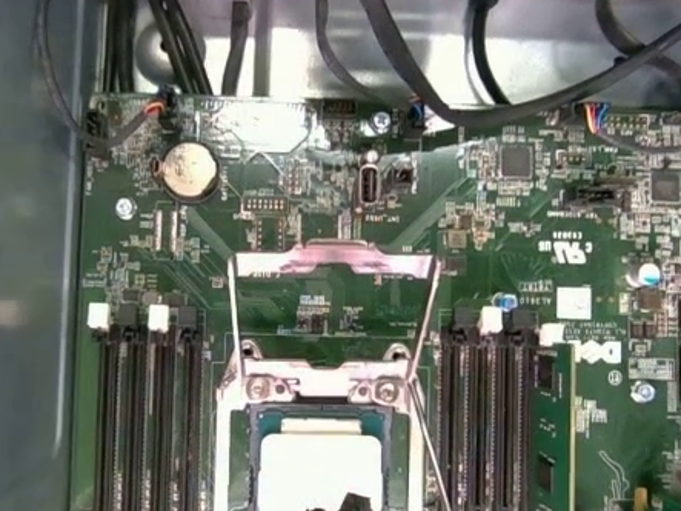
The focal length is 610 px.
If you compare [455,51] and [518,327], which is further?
[455,51]

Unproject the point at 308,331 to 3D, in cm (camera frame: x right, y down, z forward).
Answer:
(-1.2, 2.8, 22.6)

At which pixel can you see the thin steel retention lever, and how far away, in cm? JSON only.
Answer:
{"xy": [437, 477], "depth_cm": 22.2}

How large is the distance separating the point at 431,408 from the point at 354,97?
0.410 ft

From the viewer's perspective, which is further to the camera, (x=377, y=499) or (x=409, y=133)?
(x=409, y=133)

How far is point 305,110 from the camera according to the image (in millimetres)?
234

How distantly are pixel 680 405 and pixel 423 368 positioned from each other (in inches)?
3.91

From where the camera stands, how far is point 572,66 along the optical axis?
26.1 centimetres

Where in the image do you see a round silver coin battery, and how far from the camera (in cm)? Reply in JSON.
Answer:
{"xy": [188, 168], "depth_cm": 22.2}

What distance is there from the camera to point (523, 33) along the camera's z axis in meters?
0.260

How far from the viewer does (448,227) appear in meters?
0.235

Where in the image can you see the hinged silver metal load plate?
(332, 265)

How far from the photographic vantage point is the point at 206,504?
21.6 centimetres

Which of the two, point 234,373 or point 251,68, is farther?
point 251,68

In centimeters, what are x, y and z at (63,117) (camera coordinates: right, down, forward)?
(-9.0, -4.5, 19.4)

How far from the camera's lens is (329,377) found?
0.718ft

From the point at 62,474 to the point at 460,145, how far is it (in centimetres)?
19.2

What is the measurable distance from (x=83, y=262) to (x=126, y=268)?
0.016m

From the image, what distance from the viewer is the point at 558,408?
0.207m

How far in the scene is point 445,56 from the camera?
0.256 m
